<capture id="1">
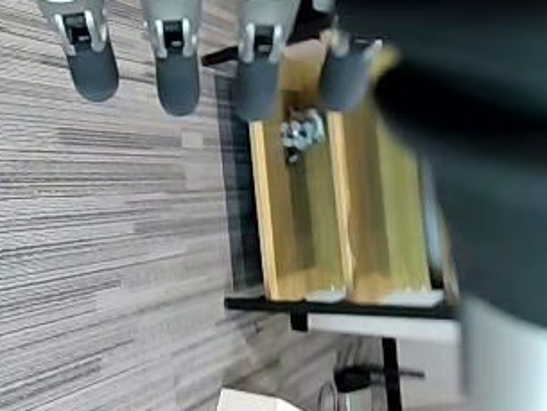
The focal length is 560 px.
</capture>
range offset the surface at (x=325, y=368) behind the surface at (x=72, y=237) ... 0.696 metres
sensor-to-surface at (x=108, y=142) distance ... 0.934 metres
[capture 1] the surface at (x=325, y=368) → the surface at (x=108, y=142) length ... 0.939 metres
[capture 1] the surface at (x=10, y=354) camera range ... 0.771 metres
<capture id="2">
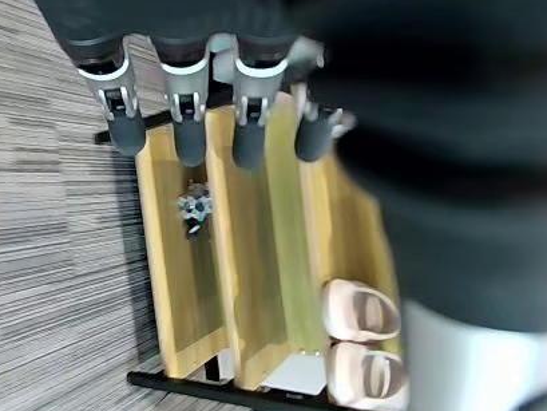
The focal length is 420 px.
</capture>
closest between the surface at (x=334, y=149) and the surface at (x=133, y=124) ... The surface at (x=334, y=149)
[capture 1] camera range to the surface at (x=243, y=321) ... 1.241 metres
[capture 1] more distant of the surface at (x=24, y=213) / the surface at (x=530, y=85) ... The surface at (x=24, y=213)
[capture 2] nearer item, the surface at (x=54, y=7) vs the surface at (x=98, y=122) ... The surface at (x=54, y=7)
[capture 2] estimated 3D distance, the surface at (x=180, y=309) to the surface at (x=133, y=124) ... 0.803 metres
